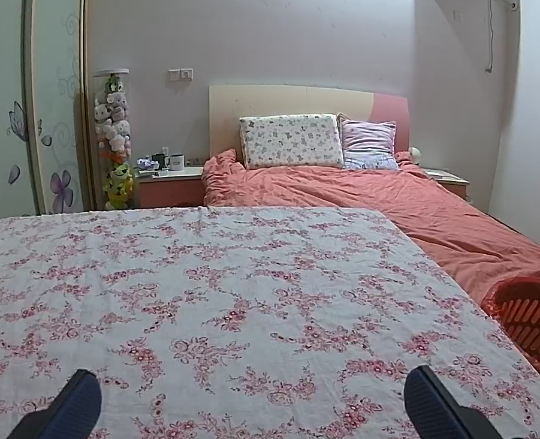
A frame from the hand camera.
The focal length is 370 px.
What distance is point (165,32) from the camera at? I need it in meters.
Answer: about 2.231 m
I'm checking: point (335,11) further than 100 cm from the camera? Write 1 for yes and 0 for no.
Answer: 1
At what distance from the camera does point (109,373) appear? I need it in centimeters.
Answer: about 26.7 cm
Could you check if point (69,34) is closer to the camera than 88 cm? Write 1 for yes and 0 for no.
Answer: 0
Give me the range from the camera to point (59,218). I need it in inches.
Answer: about 25.1 in
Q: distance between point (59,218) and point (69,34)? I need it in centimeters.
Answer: about 194.1 cm
